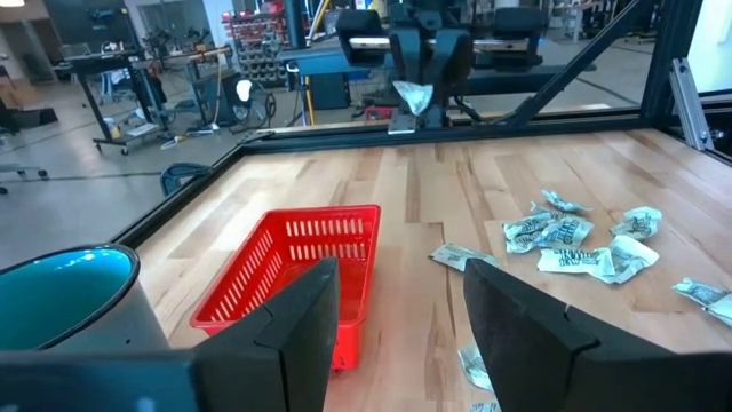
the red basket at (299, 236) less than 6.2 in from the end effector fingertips no
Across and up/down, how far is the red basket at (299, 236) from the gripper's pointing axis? left: 3.1 in / down: 3.6 in
